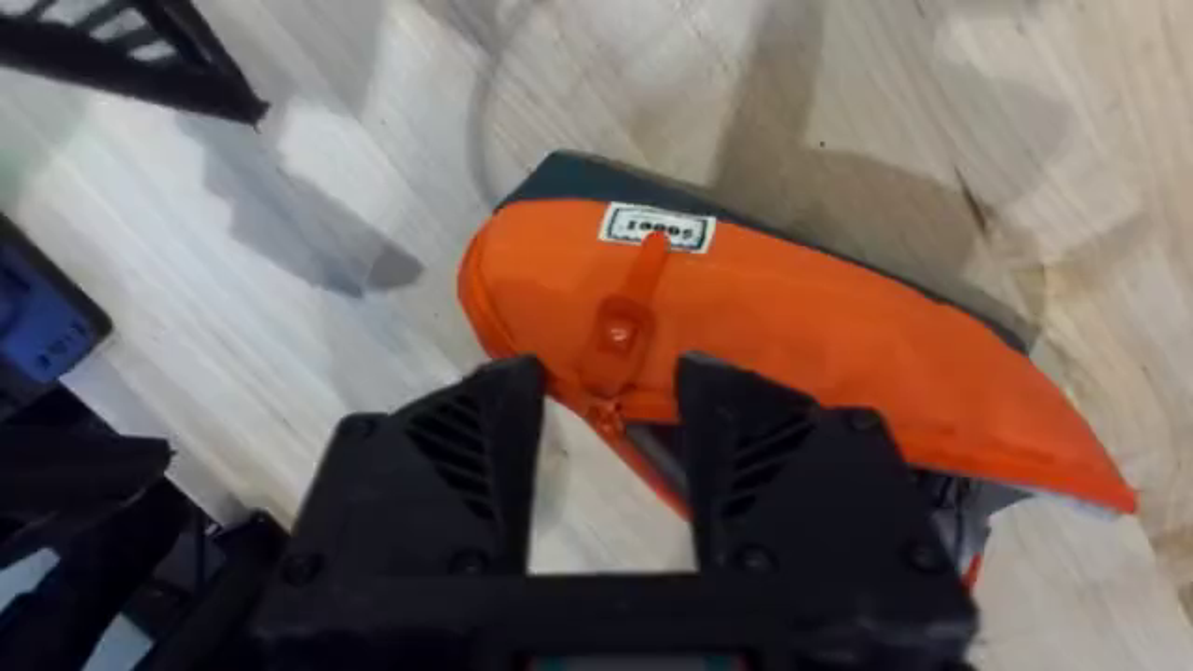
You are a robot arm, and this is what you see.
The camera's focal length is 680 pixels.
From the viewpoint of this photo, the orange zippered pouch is 221 millimetres away.
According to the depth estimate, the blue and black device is 354 millimetres from the camera.
